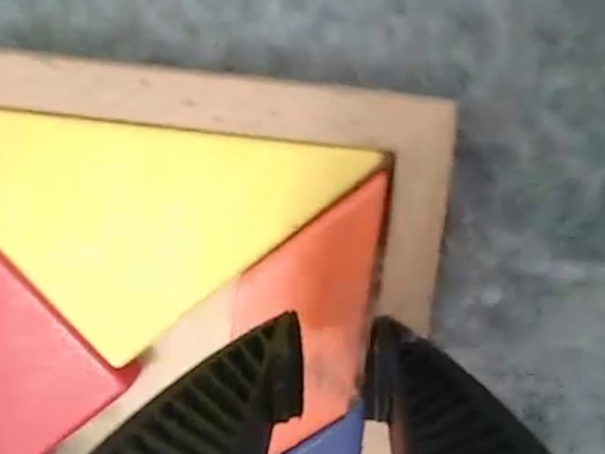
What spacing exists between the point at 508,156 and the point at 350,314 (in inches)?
1.68

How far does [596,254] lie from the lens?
0.129m

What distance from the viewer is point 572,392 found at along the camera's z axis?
0.139 m

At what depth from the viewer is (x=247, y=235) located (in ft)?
0.424

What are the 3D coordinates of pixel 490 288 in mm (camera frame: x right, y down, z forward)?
(38, 12, 134)

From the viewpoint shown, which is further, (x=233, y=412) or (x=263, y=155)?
(x=263, y=155)

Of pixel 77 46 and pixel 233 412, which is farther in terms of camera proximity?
pixel 77 46

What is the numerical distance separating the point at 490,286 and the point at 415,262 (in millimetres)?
19

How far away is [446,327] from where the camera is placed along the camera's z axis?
0.138 meters

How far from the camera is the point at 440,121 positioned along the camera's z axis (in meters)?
0.120

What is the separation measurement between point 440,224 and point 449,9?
0.039 m

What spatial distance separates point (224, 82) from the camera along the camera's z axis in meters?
0.123

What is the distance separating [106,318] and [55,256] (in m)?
0.015

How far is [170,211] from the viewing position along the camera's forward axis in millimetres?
130

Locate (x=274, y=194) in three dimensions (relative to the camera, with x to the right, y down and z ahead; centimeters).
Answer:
(-0.5, -0.6, 12.6)

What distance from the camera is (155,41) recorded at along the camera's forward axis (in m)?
0.130

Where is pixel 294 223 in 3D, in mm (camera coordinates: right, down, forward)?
(-2, -1, 127)

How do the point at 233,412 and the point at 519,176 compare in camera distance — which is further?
the point at 519,176

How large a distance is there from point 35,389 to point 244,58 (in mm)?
80

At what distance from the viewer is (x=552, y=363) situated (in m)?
0.137

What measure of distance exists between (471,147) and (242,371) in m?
0.059
